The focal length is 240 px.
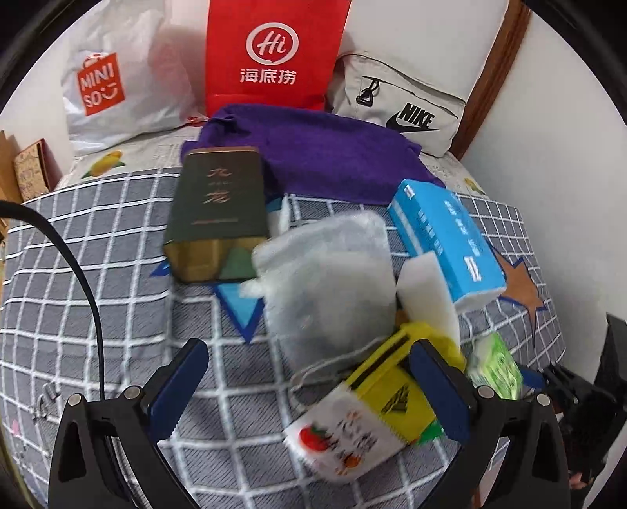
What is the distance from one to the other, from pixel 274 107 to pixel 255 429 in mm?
448

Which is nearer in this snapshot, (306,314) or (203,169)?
(306,314)

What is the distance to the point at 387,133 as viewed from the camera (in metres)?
0.386

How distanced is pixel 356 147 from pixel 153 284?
14.36 inches

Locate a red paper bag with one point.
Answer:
[274,55]

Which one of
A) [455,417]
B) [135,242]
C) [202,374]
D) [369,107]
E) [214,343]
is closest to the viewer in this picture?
[455,417]

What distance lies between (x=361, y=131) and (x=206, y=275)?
0.375m

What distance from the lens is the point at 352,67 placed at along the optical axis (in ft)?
1.082

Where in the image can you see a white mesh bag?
(333,274)

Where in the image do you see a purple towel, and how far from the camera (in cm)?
(314, 153), 32.8 cm

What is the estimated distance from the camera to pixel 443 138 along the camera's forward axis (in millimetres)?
430

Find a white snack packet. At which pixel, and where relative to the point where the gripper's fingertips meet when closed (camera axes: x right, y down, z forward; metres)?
(341,435), offset (0.021, 0.072, 0.000)

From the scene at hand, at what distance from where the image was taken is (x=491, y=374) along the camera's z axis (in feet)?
0.477

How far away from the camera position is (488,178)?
0.544 m

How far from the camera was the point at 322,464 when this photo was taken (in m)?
0.127

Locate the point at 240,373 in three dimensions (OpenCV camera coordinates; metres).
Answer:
(-0.050, 0.073, 0.159)

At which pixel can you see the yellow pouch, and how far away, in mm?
(392,388), 146 mm

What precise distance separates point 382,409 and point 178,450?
0.477 ft

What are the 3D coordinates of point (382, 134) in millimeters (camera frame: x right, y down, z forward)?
(137, -259, 384)

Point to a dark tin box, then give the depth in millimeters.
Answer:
(218,212), 158 millimeters

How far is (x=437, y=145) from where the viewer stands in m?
0.444

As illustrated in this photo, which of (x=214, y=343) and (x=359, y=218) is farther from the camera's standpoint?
(x=214, y=343)

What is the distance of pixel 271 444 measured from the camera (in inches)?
5.36
